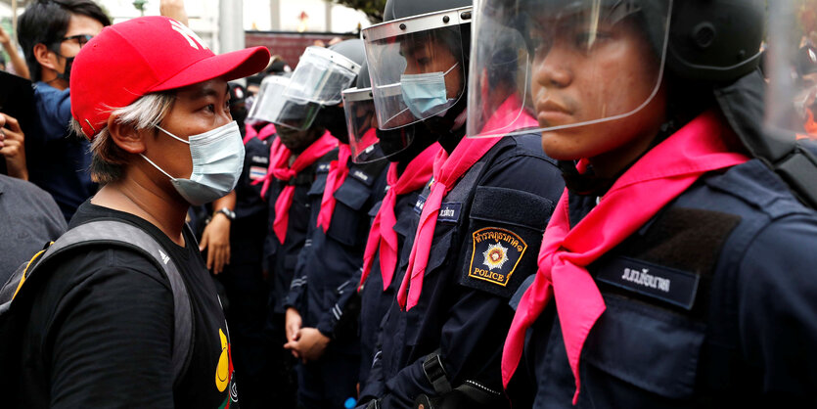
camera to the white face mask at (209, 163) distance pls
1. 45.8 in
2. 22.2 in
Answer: 1. 45.8 in
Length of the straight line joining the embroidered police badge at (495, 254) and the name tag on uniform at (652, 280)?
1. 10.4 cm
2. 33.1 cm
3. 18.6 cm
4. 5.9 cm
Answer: 2. 33.1 cm
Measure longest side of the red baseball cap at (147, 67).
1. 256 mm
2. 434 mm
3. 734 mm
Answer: 1. 256 mm
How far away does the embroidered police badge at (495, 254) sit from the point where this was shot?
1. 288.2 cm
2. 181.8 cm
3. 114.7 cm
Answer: 3. 114.7 cm
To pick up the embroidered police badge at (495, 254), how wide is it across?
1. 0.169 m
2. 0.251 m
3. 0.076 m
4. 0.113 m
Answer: 3. 0.076 m
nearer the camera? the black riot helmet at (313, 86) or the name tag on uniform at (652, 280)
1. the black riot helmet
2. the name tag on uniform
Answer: 2. the name tag on uniform
